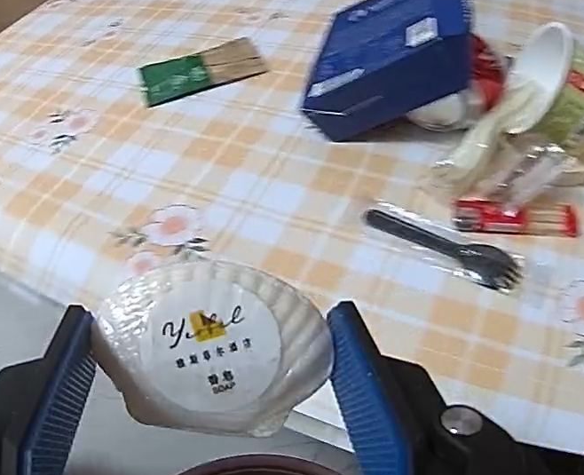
Query: Checking: how far is the surface at <67, 122> from the surface at <310, 172>?
Result: 23.6 cm
Query: Checking: how far is the surface at <462, 281> from my camera right now?
Result: 31.2 cm
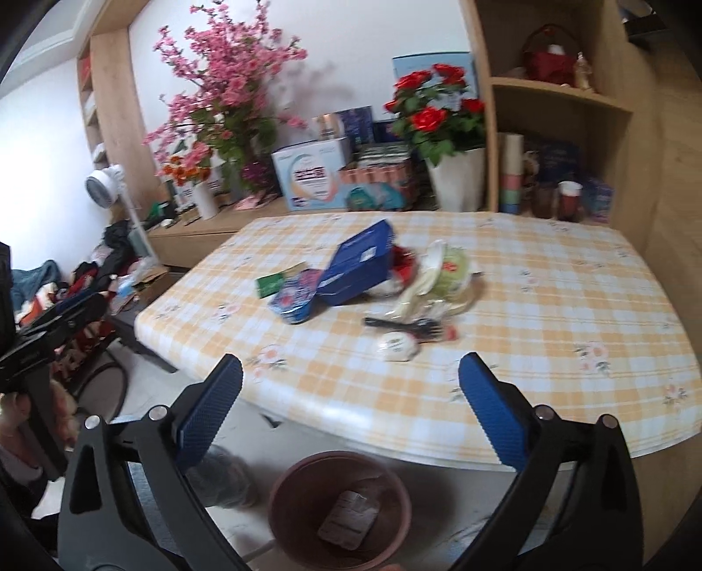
Query: Checking: how far is the surface at <231, 194> from the surface at <348, 298>?
Result: 123.0 cm
Query: Checking: how far is the surface at <455, 289> from my camera right now?
Result: 36.6 cm
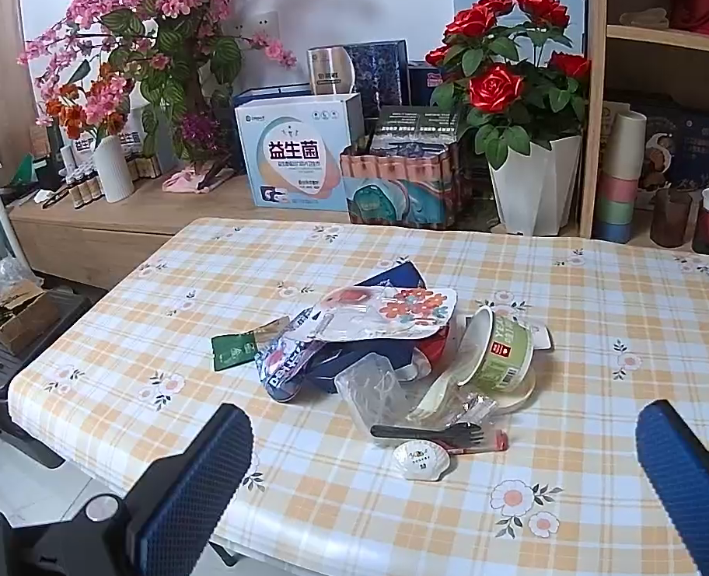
Query: Checking: how far is the surface at <263, 199> from the surface at <264, 490>?
Result: 76.4 cm
Query: Checking: how far is the surface at <641, 389> from my camera right now?
Result: 45.2 cm
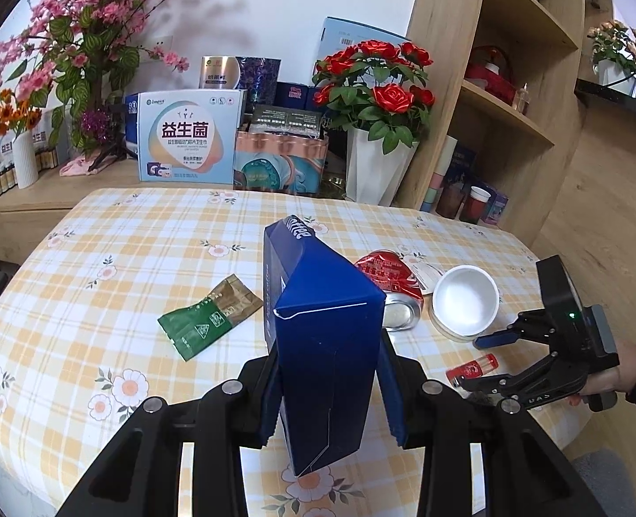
Query: Checking: how far is the surface at <148, 313> from the surface at <342, 495>?
Result: 26.3 cm
Query: Checking: how far is the surface at <148, 313> from my camera right now?
Result: 25.8 cm
